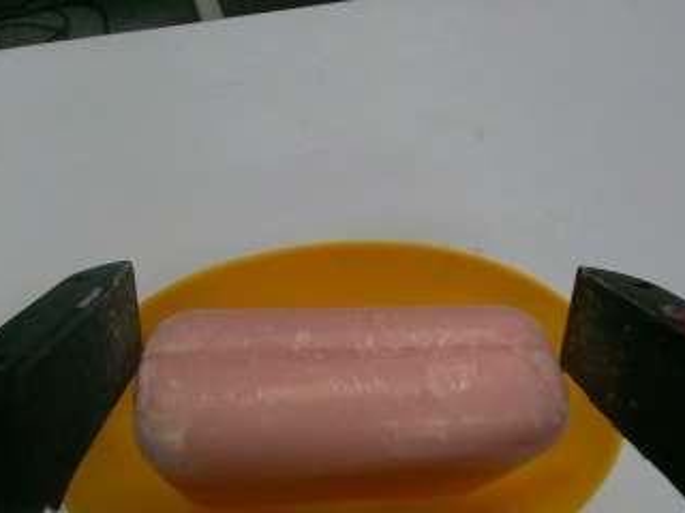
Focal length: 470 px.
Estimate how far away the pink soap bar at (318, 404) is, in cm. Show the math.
Physical size ≈ 7.3 cm
Edges: (135, 408), (565, 400)
Size in the image = √((565 - 135)² + (408 - 400)²) = 430 px
Depth = focal length × physical size / size in the image = 470 × 7.3 / 430 = 8.0 cm
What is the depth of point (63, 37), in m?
1.307
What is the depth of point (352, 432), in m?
0.077
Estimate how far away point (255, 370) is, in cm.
7.9
